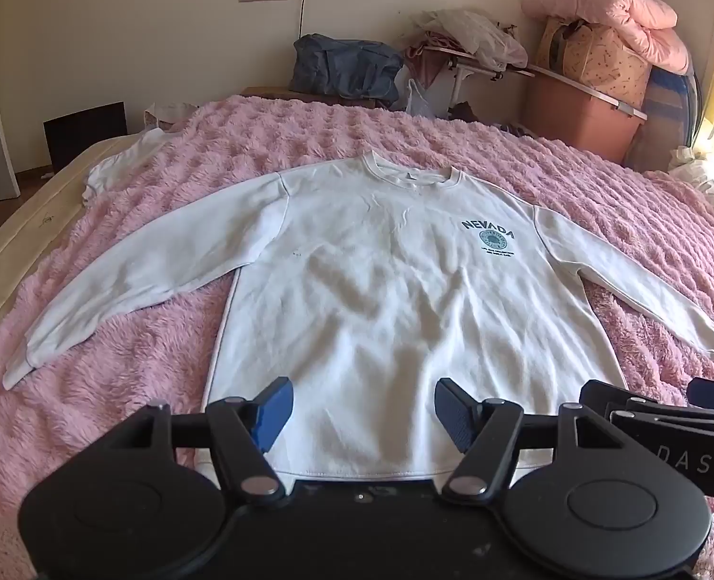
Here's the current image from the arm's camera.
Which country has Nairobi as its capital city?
Kenya
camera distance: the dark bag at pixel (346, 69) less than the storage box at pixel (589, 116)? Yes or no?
no
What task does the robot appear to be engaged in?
Handling or folding a garment
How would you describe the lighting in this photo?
Fairly bright indoor daylight
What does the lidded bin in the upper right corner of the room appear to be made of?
Plastic
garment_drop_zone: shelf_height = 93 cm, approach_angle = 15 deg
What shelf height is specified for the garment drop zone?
The specified shelf height is 93 cm.
